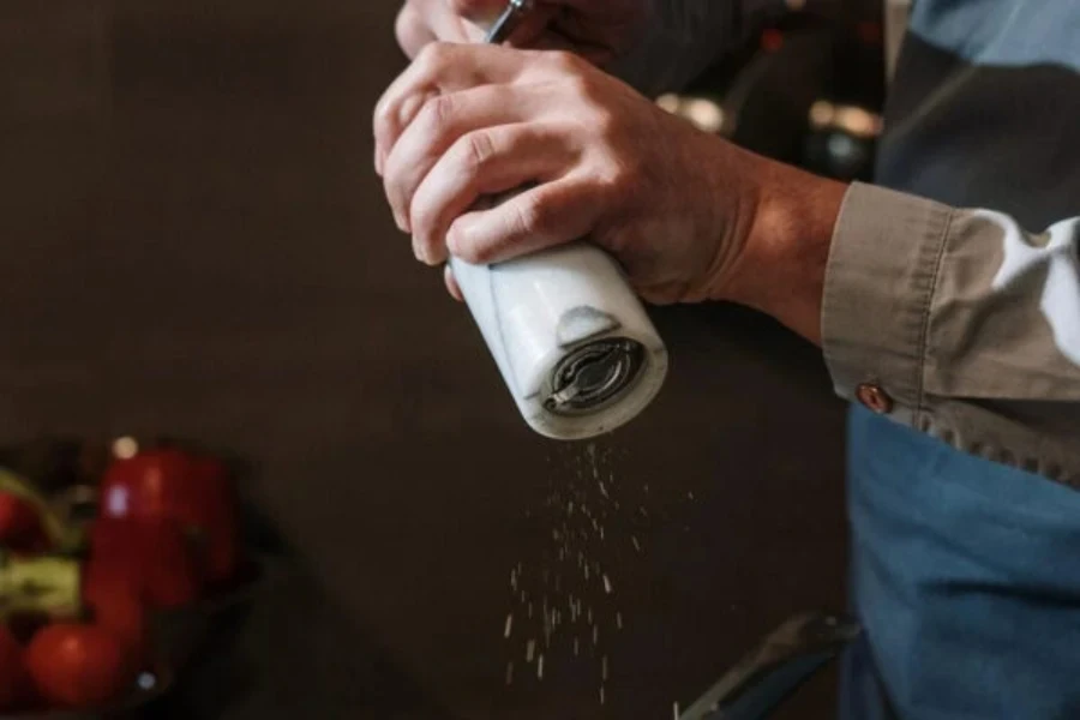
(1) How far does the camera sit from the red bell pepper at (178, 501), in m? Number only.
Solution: 1.112
